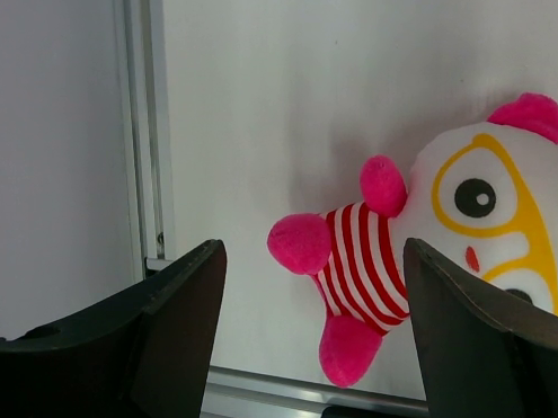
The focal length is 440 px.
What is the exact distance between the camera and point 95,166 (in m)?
0.396

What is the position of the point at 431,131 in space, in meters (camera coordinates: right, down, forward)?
(0.102, -0.052, 0.287)

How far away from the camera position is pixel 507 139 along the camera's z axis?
8.67 inches

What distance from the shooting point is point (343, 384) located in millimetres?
263

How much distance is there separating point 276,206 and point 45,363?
0.283m

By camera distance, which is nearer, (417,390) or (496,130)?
(496,130)

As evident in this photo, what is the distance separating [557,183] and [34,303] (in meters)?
0.366

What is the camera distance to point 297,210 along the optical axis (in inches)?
13.02

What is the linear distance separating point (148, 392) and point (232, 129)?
0.267 metres

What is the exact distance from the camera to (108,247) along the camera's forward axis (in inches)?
16.54

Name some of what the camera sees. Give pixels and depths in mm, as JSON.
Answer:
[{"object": "white bench", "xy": [338, 36], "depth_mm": 294}]

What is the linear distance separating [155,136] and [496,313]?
0.342 meters

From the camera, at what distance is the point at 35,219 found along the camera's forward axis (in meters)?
0.346

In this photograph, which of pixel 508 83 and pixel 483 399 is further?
pixel 508 83

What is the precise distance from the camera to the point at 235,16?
0.316 metres

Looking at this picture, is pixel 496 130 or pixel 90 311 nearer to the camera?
pixel 90 311

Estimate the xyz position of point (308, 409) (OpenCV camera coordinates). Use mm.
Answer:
(24, 164, 364)

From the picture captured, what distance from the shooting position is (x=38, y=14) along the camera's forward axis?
0.330m
